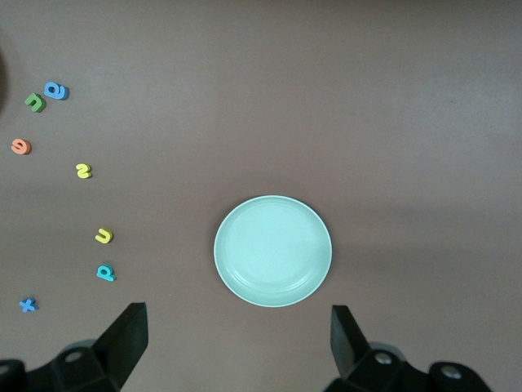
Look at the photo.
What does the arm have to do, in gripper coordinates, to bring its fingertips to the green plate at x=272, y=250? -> Go 30mm to the right, 77mm down and 380mm forward.
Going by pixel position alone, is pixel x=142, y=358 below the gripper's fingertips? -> Yes.
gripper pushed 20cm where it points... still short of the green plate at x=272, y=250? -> Yes
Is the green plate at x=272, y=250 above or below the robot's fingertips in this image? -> In the image, the green plate at x=272, y=250 is above the robot's fingertips.
